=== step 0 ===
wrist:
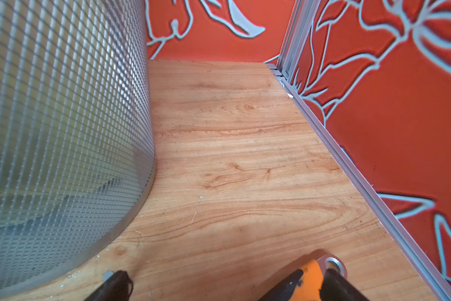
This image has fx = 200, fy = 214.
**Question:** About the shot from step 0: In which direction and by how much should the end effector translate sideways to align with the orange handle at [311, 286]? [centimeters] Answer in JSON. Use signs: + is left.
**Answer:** {"left_cm": -6.8}

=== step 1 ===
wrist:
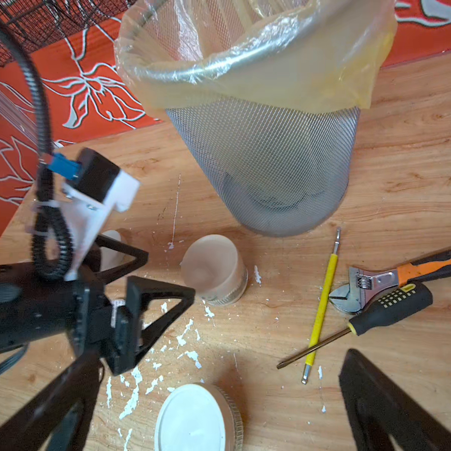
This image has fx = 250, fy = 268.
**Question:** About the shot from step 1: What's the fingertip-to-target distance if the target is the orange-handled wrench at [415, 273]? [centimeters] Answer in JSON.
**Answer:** {"estimate_cm": 32.5}

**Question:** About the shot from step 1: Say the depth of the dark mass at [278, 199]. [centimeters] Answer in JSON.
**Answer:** {"estimate_cm": 38.4}

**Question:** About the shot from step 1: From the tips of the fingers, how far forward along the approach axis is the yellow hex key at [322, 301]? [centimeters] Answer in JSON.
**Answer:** {"estimate_cm": 19.2}

